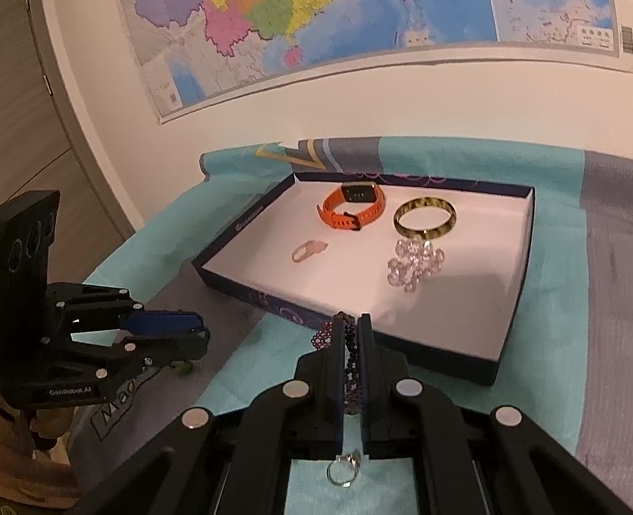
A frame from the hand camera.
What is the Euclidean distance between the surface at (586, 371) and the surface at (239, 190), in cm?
52.3 centimeters
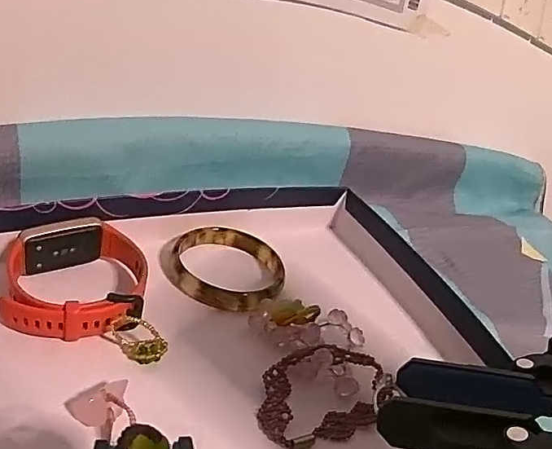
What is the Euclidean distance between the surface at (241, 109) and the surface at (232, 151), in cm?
3.6 centimeters
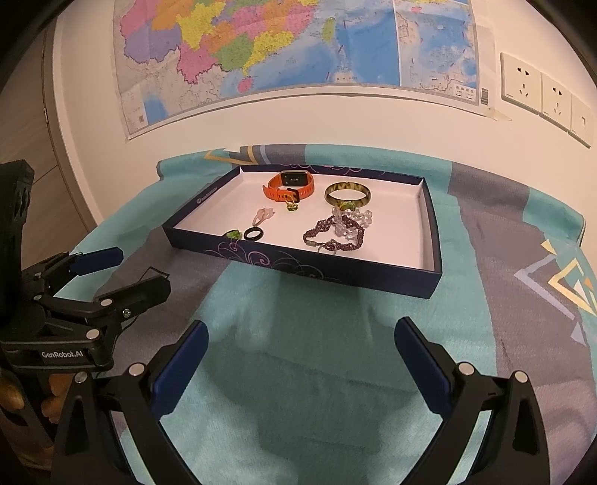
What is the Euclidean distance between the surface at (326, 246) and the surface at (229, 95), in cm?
38.1 centimeters
